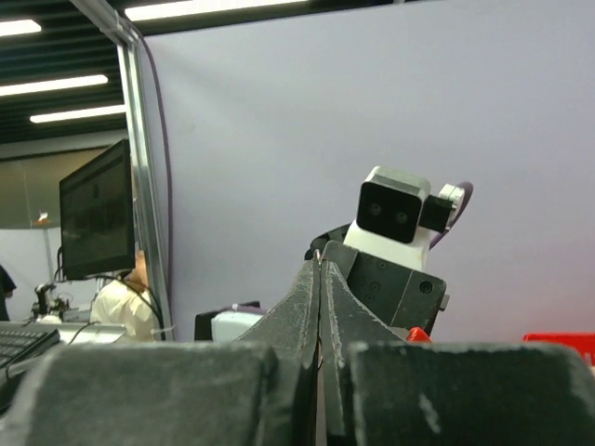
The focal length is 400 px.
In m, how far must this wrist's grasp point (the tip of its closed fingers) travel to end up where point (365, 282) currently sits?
0.108

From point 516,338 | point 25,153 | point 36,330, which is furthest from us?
point 25,153

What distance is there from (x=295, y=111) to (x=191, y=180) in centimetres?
24.4

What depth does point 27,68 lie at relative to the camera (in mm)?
3440

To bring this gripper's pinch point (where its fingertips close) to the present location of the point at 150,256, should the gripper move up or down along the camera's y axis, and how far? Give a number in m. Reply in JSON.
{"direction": "down", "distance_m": 0.046}

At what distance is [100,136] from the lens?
443.4 cm

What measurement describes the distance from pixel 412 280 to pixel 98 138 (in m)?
4.832

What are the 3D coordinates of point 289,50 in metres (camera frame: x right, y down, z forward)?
(-0.014, -0.341, 0.792)

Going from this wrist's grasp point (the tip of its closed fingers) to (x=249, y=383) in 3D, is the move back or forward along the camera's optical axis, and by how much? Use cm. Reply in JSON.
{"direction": "back", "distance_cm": 11.5}

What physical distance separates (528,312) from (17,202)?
16.290ft

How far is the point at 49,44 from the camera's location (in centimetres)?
314.1

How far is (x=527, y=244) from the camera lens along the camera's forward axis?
0.764 meters

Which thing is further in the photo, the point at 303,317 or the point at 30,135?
the point at 30,135

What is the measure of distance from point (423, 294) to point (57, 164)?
4.979 m

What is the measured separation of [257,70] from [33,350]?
606mm

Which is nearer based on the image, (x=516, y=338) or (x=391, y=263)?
(x=391, y=263)

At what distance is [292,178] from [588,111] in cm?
60.5

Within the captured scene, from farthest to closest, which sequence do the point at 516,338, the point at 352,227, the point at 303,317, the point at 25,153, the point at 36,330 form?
the point at 25,153, the point at 516,338, the point at 36,330, the point at 352,227, the point at 303,317

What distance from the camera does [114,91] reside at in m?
4.010

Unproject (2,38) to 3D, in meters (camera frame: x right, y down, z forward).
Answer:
(-2.118, -1.330, 3.021)

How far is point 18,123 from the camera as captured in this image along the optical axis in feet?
14.376

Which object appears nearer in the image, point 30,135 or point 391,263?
point 391,263

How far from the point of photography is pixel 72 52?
3276 mm

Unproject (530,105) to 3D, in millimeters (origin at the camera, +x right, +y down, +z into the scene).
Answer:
(463, -234, 760)

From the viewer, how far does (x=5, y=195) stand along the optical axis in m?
4.402

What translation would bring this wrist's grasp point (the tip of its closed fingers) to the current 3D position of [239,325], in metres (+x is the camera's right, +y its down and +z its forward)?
(-0.079, 0.109, 0.350)

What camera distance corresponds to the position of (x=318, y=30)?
0.788 m
